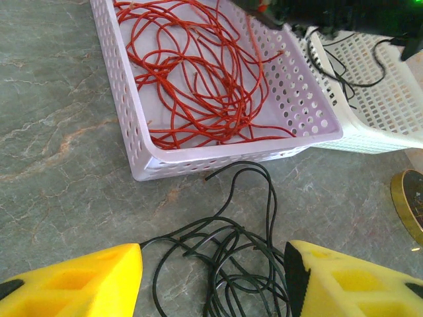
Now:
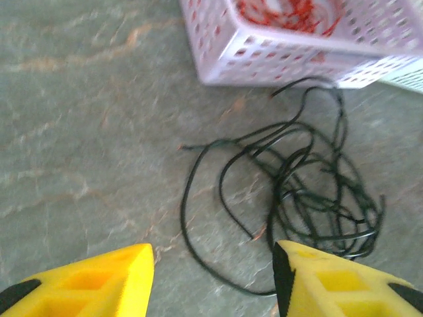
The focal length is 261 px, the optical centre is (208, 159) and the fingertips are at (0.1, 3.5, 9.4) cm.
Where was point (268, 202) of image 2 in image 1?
[203, 291]
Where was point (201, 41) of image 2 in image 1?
[131, 146]
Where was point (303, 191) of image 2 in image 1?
[236, 275]
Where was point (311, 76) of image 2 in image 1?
[239, 162]
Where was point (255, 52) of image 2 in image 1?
[172, 165]
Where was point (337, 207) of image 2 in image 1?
[271, 285]
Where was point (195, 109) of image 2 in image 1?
[129, 208]
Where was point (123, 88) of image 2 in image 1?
[55, 200]
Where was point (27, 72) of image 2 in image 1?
out of view
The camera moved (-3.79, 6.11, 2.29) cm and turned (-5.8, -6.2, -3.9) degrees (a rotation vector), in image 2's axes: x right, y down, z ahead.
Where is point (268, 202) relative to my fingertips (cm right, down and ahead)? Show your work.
Same point in image 1: (203, 291)
Lens distortion: small
With the camera's turn undone = (203, 291) rotated by (5.8, 6.2, 3.9) degrees = (223, 260)
Disparity in y = 260 − 202 = 58 px
Pixels from centre = 260 − 159 = 101 px
Depth = (focal length × move down − pixels from centre × move ahead) / disparity = (261 × 6.11 − 101 × 2.29) / 58 = (1594.71 − 231.29) / 58 = 1363.42 / 58 = 23.5 cm
Right of the camera = (x − centre x) × depth / focal length = (268 − 208) × 23.5 / 261 = 5.4 cm
Down from the camera = (y − centre y) × depth / focal length = (202 − 159) × 23.5 / 261 = 3.9 cm
From the fingertips = (right, down, depth) − fingertips = (5.4, 3.9, 23.5) − (0.1, 3.5, 9.4) = (5.3, 0.4, 14.1) cm
Would the fingertips close on that exact spot? no
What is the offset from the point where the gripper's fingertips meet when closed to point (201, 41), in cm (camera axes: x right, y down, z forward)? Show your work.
Same point in image 1: (131, 146)
Lens distortion: small
With the camera's turn undone = (131, 146) rotated by (5.8, 6.2, 3.9) degrees = (162, 116)
Disparity in y = 116 − 41 = 75 px
Pixels from centre = 116 − 159 = -43 px
Depth = (focal length × move down − pixels from centre × move ahead) / disparity = (261 × 6.11 − (-43) × 2.29) / 75 = (1594.71 − (-98.47)) / 75 = 1693.18 / 75 = 22.6 cm
Right of the camera = (x − centre x) × depth / focal length = (201 − 208) × 22.6 / 261 = -0.6 cm
Down from the camera = (y − centre y) × depth / focal length = (41 − 159) × 22.6 / 261 = -10.2 cm
From the fingertips = (right, down, depth) − fingertips = (-0.6, -10.2, 22.6) − (0.1, 3.5, 9.4) = (-0.7, -13.7, 13.2) cm
Would the fingertips close on that exact spot? no
